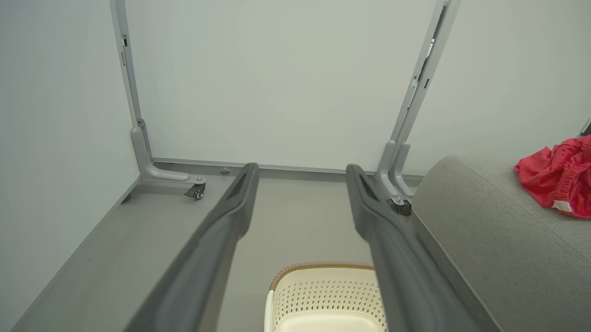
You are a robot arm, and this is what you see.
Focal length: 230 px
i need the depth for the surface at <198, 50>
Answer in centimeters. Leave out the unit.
69.3
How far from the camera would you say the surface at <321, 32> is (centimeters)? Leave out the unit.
70.9
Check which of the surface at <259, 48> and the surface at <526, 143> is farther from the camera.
surface at <526, 143>
